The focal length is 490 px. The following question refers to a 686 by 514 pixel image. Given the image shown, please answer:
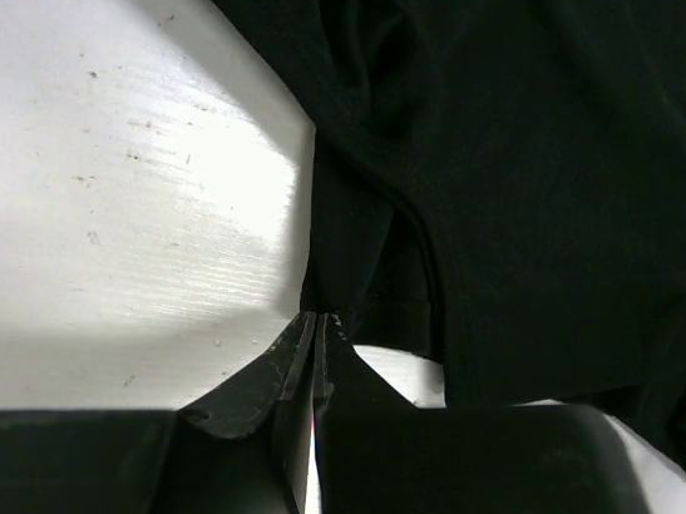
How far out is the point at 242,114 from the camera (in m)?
0.158

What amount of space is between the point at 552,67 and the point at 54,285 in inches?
8.14

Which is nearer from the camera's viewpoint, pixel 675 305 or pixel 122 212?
pixel 122 212

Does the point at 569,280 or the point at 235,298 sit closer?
the point at 235,298

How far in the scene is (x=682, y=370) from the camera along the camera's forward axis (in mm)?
276

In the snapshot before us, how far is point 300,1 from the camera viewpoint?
15.6 centimetres

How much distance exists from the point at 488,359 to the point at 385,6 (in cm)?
14.4

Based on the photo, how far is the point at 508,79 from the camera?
0.203m

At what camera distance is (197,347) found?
15.8 cm

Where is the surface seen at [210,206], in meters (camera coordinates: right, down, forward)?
(-0.043, -0.016, 0.156)

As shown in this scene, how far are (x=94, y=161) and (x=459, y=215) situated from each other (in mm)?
132

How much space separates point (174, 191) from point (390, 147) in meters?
0.076

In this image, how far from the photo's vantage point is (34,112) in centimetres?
13.2

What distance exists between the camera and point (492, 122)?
201 millimetres

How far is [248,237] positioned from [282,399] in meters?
0.090

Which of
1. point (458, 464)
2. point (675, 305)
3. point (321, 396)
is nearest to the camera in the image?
point (458, 464)

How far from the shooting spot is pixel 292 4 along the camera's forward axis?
0.155 metres

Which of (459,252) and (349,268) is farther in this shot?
(459,252)

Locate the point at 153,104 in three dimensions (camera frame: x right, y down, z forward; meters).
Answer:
(-0.057, -0.046, 0.146)

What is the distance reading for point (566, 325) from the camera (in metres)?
0.229

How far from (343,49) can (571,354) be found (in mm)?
172

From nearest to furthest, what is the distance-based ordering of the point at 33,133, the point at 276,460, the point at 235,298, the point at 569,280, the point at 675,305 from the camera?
the point at 276,460
the point at 33,133
the point at 235,298
the point at 569,280
the point at 675,305

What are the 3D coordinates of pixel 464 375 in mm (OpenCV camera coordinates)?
(51, 50, 205)
